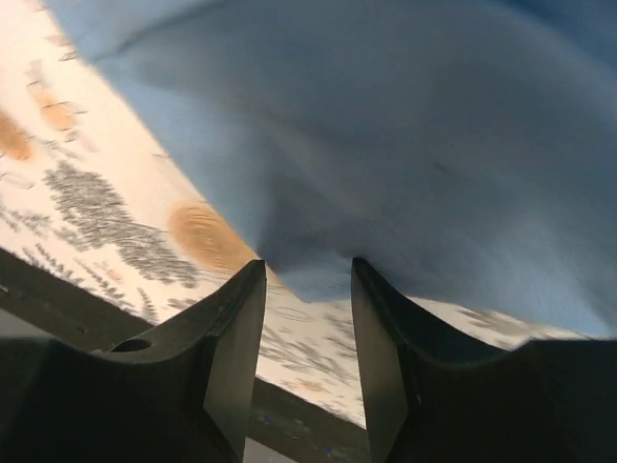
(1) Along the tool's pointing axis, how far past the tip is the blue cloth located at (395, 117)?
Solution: 0.4 inches.
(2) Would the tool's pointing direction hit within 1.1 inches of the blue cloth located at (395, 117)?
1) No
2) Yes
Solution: 1
